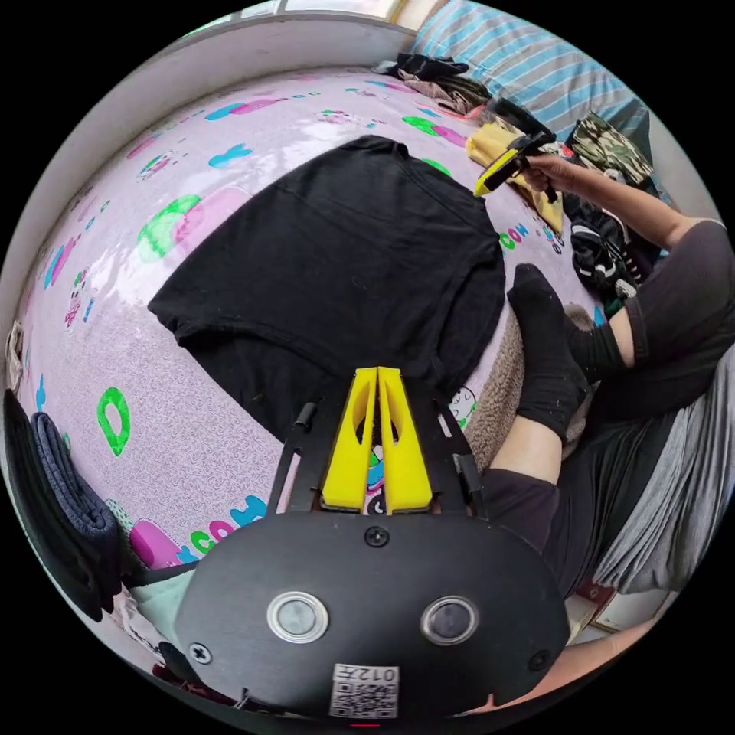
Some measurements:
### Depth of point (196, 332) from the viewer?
0.178m.

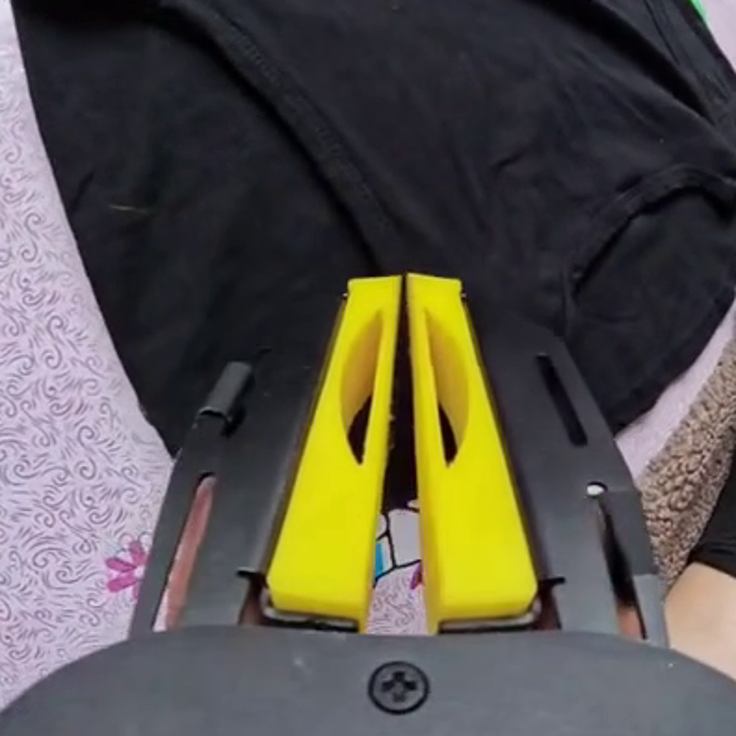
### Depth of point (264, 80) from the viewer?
0.178m.

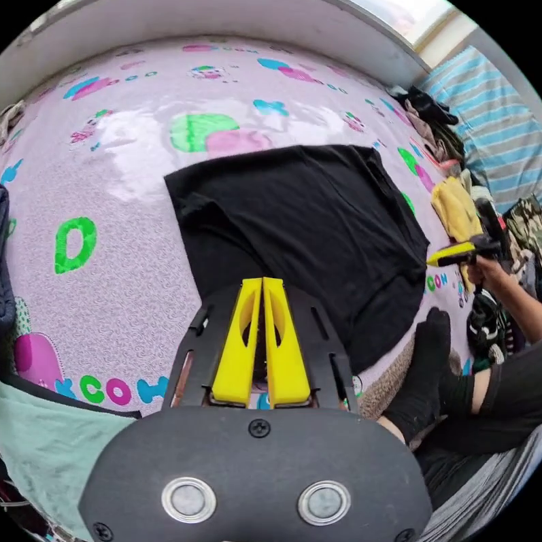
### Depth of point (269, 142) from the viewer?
0.308m.

